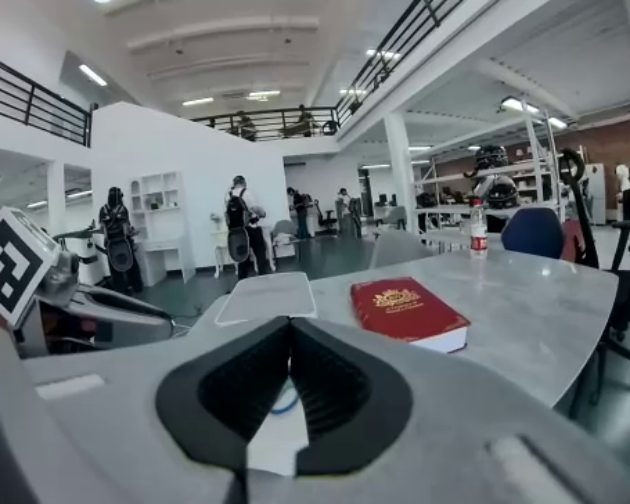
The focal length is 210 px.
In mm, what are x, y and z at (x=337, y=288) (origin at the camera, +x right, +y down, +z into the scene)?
(73, 122, 699)

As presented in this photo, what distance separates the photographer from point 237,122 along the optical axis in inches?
172.01

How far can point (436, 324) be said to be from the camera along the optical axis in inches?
13.98

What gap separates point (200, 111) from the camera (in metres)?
4.580

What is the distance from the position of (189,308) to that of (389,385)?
8.725ft

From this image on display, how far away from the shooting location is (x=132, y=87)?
3071 millimetres

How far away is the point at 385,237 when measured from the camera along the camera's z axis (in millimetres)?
1245

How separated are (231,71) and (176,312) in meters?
6.293

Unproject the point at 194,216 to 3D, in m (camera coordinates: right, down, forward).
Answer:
(-2.071, -0.561, 3.217)

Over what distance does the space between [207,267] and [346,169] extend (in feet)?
14.013

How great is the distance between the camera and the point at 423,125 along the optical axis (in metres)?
3.597

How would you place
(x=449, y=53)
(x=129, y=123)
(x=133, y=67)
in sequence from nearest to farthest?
(x=449, y=53)
(x=129, y=123)
(x=133, y=67)

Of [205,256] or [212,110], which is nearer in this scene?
[205,256]

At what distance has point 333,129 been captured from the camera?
15.991 ft

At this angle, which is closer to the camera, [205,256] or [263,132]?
[205,256]

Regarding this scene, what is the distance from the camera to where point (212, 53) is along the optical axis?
3.499 metres

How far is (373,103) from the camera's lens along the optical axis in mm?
3023

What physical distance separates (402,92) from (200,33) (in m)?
4.825

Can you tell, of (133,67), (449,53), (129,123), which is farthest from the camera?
(133,67)

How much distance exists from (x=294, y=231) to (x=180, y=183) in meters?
2.138

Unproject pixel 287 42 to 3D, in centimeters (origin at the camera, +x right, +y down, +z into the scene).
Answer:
(-58.4, -531.0, 370.5)

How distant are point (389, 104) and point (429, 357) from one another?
3.723 m

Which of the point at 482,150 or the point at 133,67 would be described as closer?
the point at 482,150
